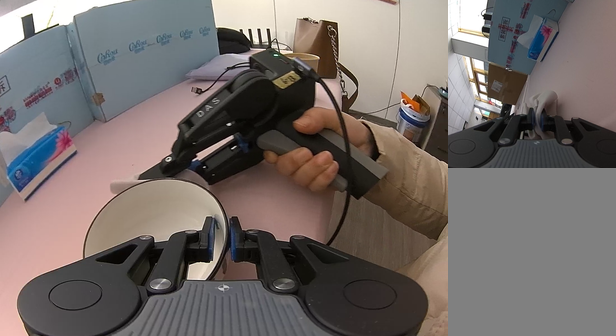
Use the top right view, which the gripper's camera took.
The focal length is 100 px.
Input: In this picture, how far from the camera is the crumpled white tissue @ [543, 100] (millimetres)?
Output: About 125 mm.
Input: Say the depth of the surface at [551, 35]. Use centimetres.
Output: About 32.3 cm.
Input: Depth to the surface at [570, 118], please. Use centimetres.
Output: About 13.2 cm.
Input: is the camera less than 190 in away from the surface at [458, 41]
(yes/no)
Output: Yes.
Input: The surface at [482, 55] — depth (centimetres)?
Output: About 237.9 cm.
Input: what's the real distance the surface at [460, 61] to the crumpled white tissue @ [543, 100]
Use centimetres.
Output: About 371.6 cm.
